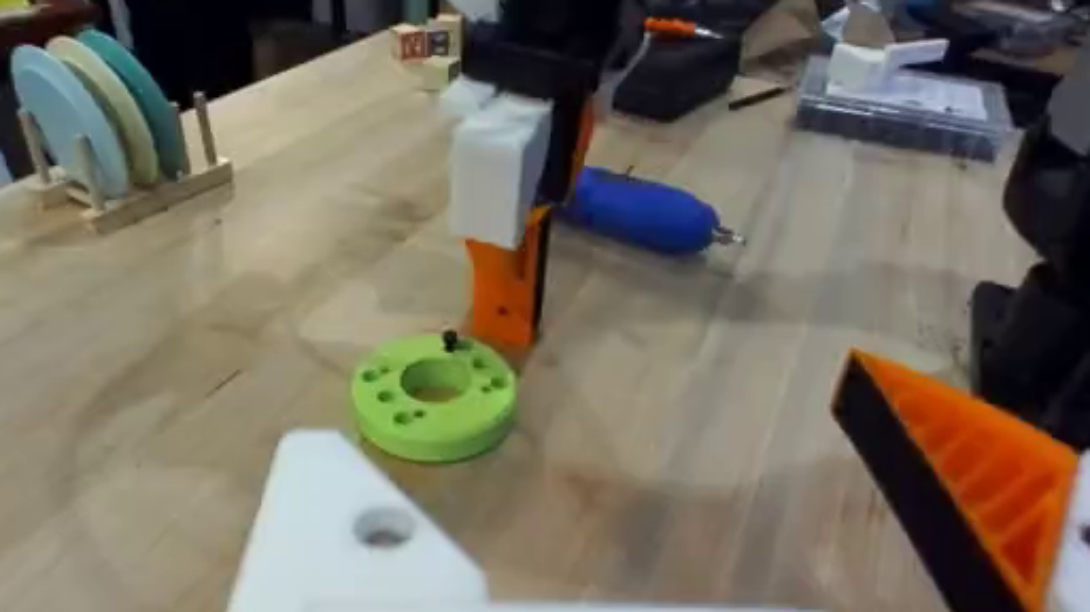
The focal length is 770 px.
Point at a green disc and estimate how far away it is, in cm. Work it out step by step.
Location: (432, 392)
Endpoints: (353, 399), (515, 399)
Size in pixels = 515 − 353 = 162 px
True size ≈ 8.4 cm
Distance = focal length × true size ÷ size in pixels = 770 × 8.4 ÷ 162 = 39.9 cm
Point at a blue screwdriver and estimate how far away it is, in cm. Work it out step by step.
Location: (634, 211)
Endpoints: (644, 246), (663, 185)
Size in pixels = √((663 − 644)² + (246 − 185)²) = 64 px
True size ≈ 4.6 cm
Distance = focal length × true size ÷ size in pixels = 770 × 4.6 ÷ 64 = 55.3 cm
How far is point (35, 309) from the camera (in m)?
0.483
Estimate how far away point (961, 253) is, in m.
0.600
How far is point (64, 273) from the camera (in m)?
0.518
